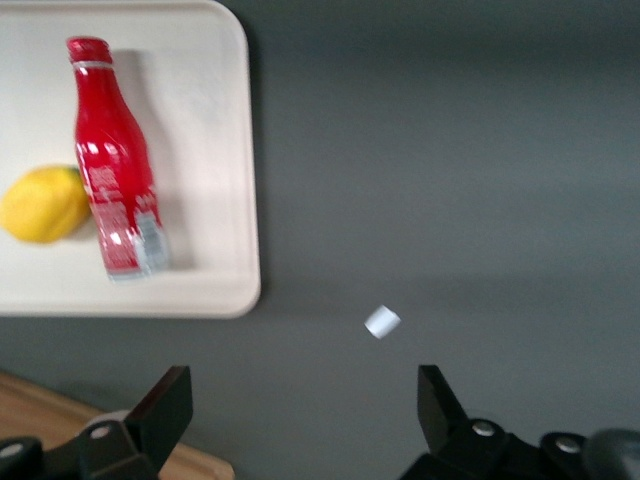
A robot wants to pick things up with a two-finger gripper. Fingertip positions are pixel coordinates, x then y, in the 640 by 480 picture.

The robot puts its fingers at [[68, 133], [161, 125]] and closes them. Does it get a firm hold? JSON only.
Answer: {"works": true}

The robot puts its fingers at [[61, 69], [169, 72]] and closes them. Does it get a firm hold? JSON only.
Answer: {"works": false, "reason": "off_balance"}

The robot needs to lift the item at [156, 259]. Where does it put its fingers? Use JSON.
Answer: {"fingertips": [[79, 178], [170, 157]]}

